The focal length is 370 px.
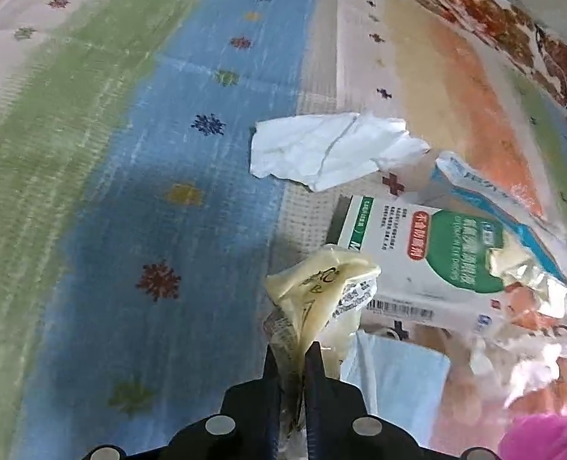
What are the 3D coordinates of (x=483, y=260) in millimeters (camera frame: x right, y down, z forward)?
(112, 15, 184)

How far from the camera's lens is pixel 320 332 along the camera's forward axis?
0.12m

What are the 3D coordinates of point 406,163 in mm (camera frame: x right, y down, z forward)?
(102, -58, 295)

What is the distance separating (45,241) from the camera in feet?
0.55

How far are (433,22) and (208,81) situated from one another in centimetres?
48.6

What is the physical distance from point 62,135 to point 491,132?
0.46 m

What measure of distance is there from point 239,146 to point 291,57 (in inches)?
5.18

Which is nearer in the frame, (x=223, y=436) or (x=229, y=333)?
(x=223, y=436)

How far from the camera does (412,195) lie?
10.87 inches

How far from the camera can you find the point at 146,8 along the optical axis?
29.2 cm

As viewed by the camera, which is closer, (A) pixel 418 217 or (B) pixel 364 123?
(A) pixel 418 217

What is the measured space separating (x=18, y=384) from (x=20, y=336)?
0.077 ft

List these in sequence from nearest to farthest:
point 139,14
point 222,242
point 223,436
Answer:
point 223,436
point 222,242
point 139,14

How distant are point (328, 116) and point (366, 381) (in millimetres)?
187

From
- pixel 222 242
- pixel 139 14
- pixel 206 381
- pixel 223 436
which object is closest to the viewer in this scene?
pixel 223 436

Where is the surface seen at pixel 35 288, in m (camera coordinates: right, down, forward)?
(-0.127, 0.027, 0.156)

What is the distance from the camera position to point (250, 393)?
8.8cm

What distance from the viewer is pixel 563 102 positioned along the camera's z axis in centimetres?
68.1

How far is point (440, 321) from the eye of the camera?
0.587 ft

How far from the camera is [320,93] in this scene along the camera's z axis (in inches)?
11.80

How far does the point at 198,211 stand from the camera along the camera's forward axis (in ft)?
0.69

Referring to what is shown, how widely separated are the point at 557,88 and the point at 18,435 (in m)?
1.10

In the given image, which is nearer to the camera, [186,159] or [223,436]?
[223,436]
